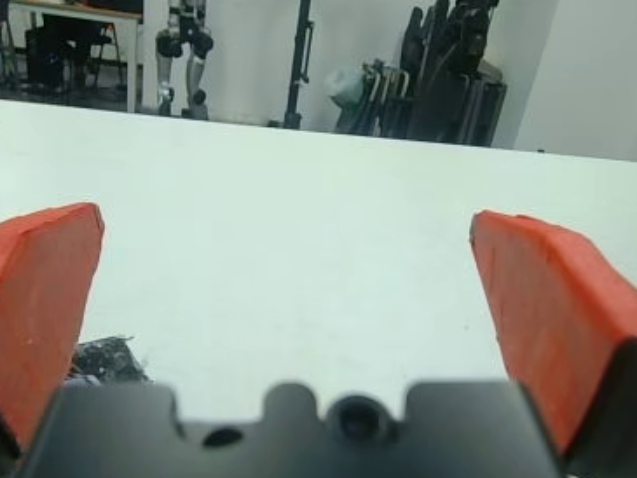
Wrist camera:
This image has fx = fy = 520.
(1) Quick one: depth of pixel (226, 13)? Answer in a sentence.
Solution: I'd estimate 9 ft.
(2) Quick one: depth of pixel (328, 61)? Answer in a sentence.
Solution: I'd estimate 9 ft.
(3) Quick one: depth of pixel (618, 40)? Answer in a sentence.
Solution: I'd estimate 7 ft.
(4) Quick one: depth of pixel (592, 67)? Answer in a sentence.
Solution: I'd estimate 7 ft.
(5) Quick one: depth of pixel (355, 51)? Answer in a sentence.
Solution: I'd estimate 9 ft.
